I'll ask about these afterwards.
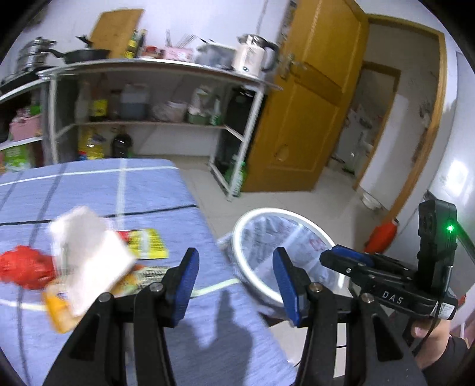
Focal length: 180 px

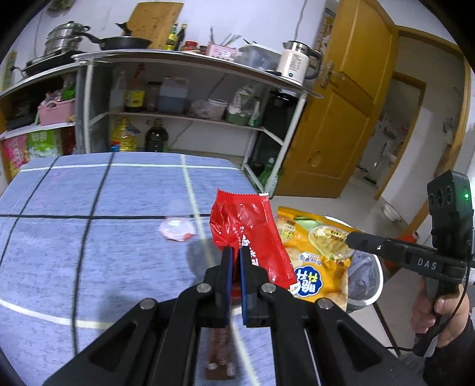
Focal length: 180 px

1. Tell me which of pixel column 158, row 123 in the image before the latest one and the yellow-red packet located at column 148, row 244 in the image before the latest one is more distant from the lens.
That would be pixel column 158, row 123 in the image before the latest one.
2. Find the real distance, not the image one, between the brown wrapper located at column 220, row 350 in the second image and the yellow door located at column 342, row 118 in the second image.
They're about 1338 mm apart.
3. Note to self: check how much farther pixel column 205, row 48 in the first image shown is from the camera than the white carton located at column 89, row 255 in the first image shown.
595 mm behind.
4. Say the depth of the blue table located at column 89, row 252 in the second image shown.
The depth is 163 mm.
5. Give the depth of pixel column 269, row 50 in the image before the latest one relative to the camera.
About 670 mm.
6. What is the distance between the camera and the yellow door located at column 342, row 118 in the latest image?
Close to 988 mm.
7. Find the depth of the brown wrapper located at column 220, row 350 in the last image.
Maybe 130 mm.
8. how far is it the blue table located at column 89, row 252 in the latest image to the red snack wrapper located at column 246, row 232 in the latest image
Around 191 mm, point to point.
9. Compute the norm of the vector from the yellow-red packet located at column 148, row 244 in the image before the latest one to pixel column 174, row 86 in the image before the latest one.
About 1131 mm.
